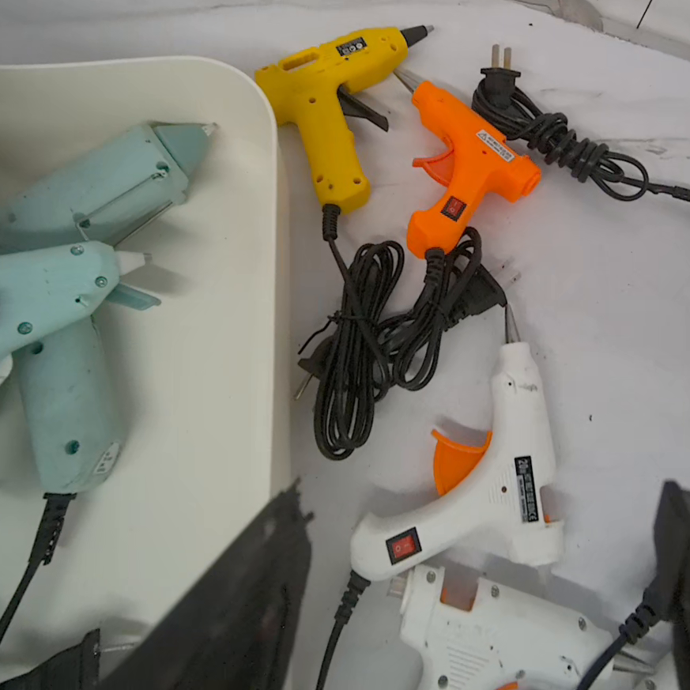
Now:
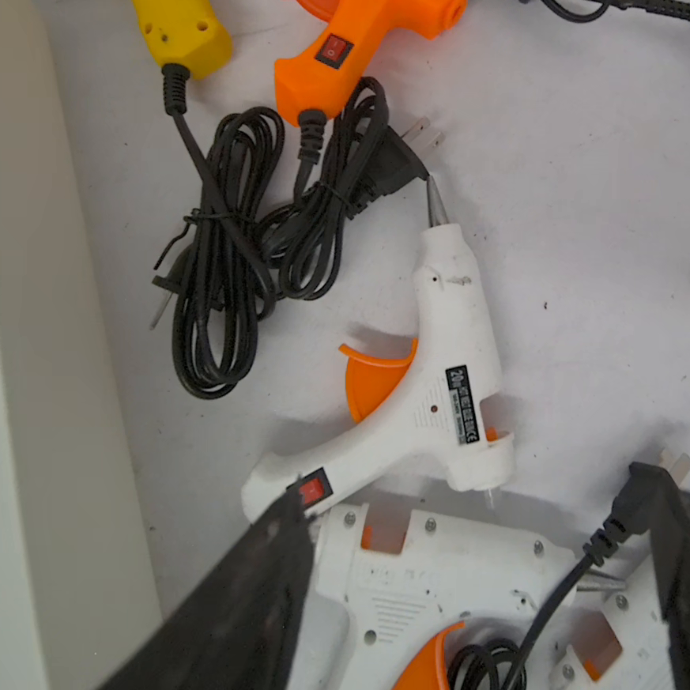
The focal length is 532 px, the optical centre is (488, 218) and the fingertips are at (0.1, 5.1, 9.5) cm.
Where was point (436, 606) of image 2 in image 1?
[498, 661]
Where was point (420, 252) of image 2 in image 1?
[498, 362]
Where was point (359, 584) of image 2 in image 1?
[437, 633]
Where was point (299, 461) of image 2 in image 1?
[396, 522]
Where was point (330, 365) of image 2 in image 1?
[421, 448]
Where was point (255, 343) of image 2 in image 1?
[371, 419]
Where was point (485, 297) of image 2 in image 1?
[545, 403]
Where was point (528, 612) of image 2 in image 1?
[573, 678]
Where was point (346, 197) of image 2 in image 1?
[447, 314]
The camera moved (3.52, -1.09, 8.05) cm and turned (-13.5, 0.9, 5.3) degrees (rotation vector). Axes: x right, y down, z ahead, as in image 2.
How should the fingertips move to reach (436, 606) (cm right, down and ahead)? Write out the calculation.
In image 1: (498, 661)
Lens distortion: small
With the camera's turn undone = (498, 661) rotated by (13.5, -0.9, -5.3) degrees = (519, 479)
Shift in y = 479 - 606 = -127 px
Pixels from centre = 479 - 218 = 261 px
Depth = (focal length · move down - pixels from centre · move ahead) / shift = (532 · (-1.09) - 261 · 8.05) / (-127) = (-579.88 - 2101.05) / (-127) = -2680.93 / (-127) = 21.1 cm
Right of the camera ≈ -2.0 cm
Down from the camera ≈ 14.4 cm
Offset = (right, down, depth) - fingertips = (-2.0, 14.4, 21.1) - (0.1, 5.1, 9.5) = (-2.1, 9.3, 11.6) cm
Would closing now pinch that exact spot? no
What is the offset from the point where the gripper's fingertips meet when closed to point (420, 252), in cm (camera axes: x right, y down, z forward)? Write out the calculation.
In image 1: (498, 362)
Lens distortion: small
With the camera's turn undone = (498, 362) rotated by (13.5, -0.9, -5.3) degrees = (497, 232)
Shift in x = 497 - 420 = 77 px
Pixels from centre = 497 - 488 = 9 px
Depth = (focal length · move right - pixels from centre · move ahead) / shift = (532 · 3.52 - 9 · 8.05) / 77 = (1872.64 - 72.45) / 77 = 1800.19 / 77 = 23.4 cm
Right of the camera = (x - centre x) · depth / focal length = (420 - 488) · 23.4 / 532 = -3.0 cm
Down from the camera = (y - centre y) · depth / focal length = (252 - 218) · 23.4 / 532 = 1.5 cm
Offset = (right, down, depth) - fingertips = (-3.0, 1.5, 23.4) - (0.1, 5.1, 9.5) = (-3.1, -3.6, 13.9) cm
Would closing now pinch that exact spot? no
